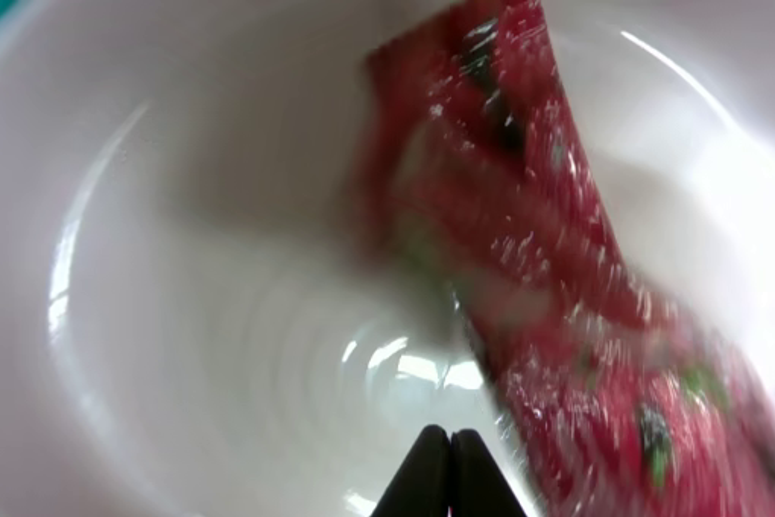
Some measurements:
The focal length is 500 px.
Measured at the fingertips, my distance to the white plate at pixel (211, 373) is 55 mm.
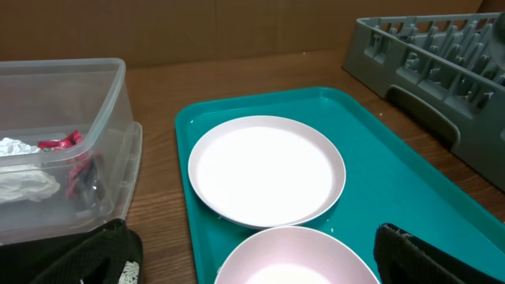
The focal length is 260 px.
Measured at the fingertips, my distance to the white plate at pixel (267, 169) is 227 mm.
